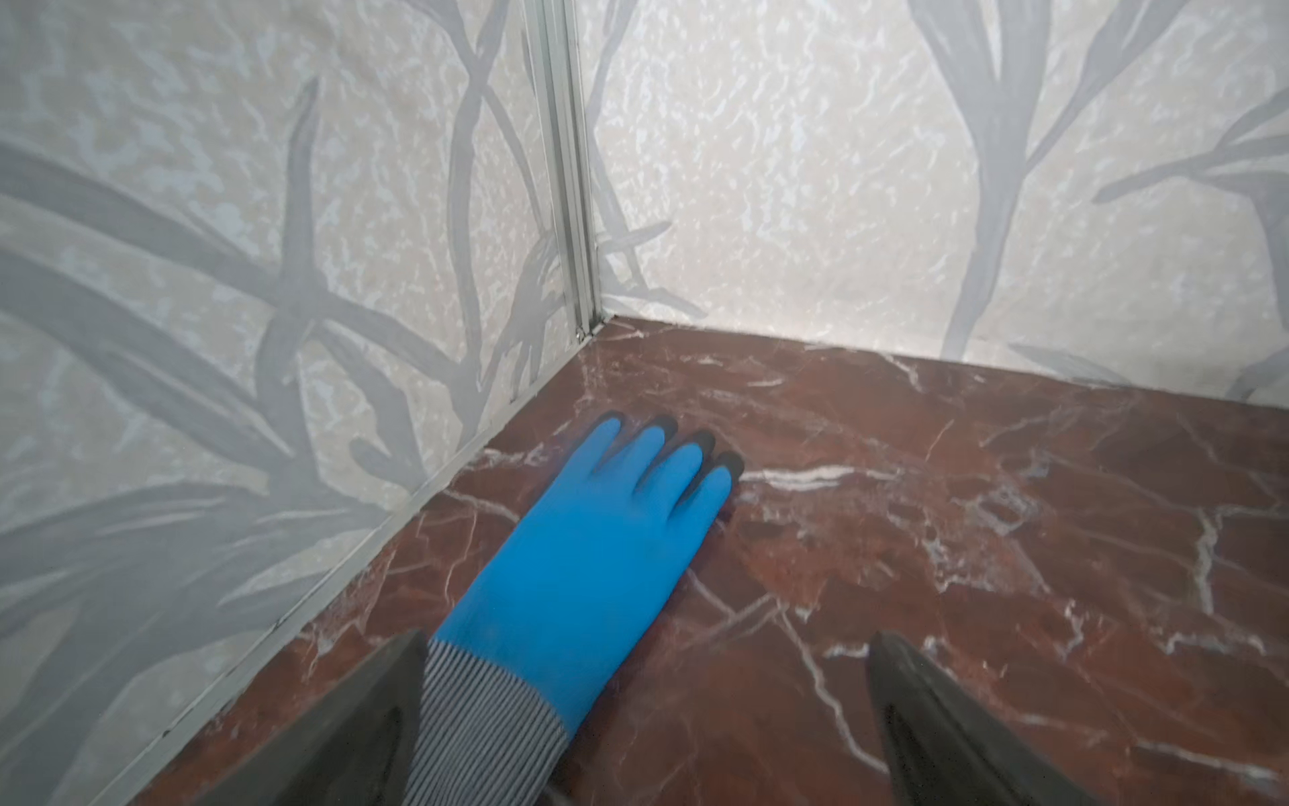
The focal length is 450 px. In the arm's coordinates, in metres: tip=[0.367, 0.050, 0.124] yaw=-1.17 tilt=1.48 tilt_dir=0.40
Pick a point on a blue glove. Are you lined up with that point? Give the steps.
Blue glove: at (593, 545)
Where the gripper would land if lowered straight down: below the picture
Error right in the picture ≈ -0.029 m
Error up in the picture ≈ 0.109 m
Picture right, in the arm's axes = (cos(yaw), sin(yaw)) = (cos(-1.17), sin(-1.17)) = (0.390, -0.921)
Picture up, in the arm's axes = (-sin(yaw), cos(yaw)) = (0.921, 0.390)
Move = error right × picture right + error up × picture up = -0.029 × (0.390, -0.921) + 0.109 × (0.921, 0.390) = (0.089, 0.069) m
Goal = tip + move = (0.367, 0.050) + (0.089, 0.069) = (0.456, 0.119) m
Length of the move = √(0.089² + 0.069²) = 0.113 m
Lined up (within 0.02 m)? 0.113 ≥ 0.02, so no
